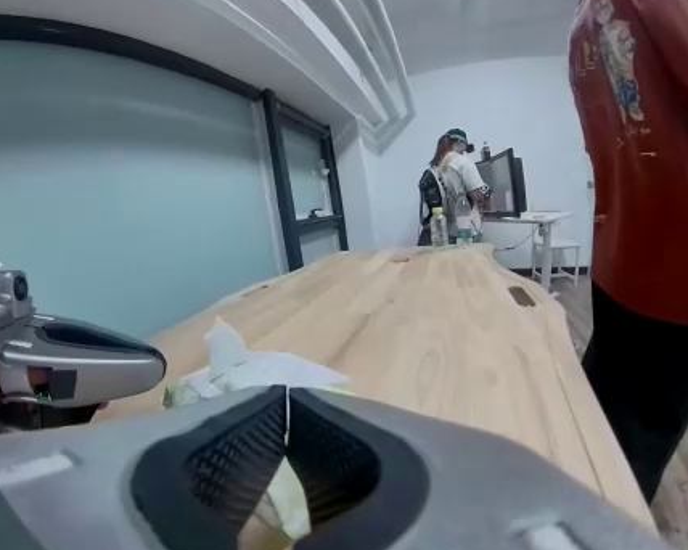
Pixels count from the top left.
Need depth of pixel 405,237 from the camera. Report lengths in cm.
311.8 centimetres from the camera.
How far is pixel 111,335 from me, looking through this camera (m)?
0.133 metres from the camera.
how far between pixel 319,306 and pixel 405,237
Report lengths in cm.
They're about 276.8 centimetres apart.
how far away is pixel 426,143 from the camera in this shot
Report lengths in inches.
Its depth is about 107.9 inches.
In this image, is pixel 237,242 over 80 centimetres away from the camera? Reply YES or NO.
YES
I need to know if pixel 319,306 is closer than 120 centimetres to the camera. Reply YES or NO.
YES
